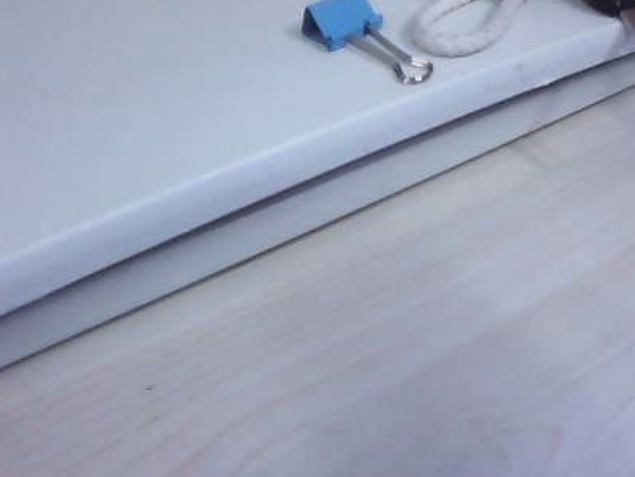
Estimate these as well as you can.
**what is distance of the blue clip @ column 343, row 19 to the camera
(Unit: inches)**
10.1 inches

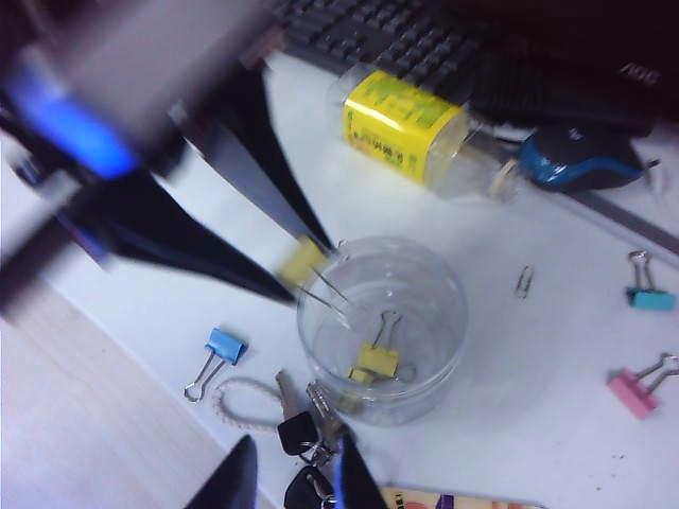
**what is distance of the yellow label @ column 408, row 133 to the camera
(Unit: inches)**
14.3 inches

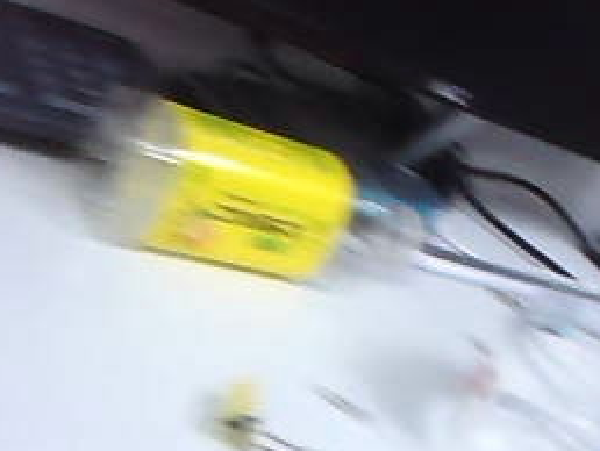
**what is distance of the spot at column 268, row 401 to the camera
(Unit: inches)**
16.4 inches

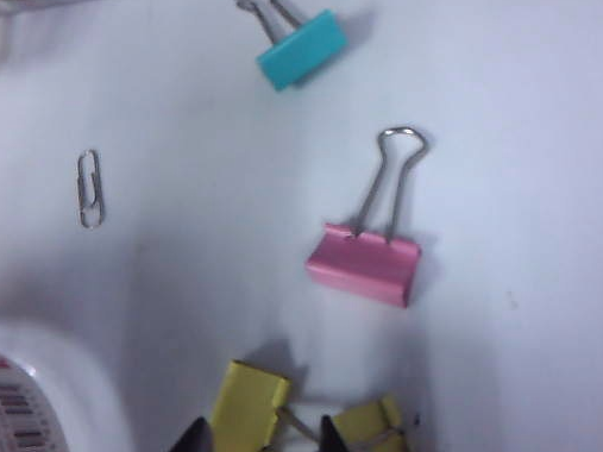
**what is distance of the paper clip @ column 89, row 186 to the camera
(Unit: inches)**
7.1 inches

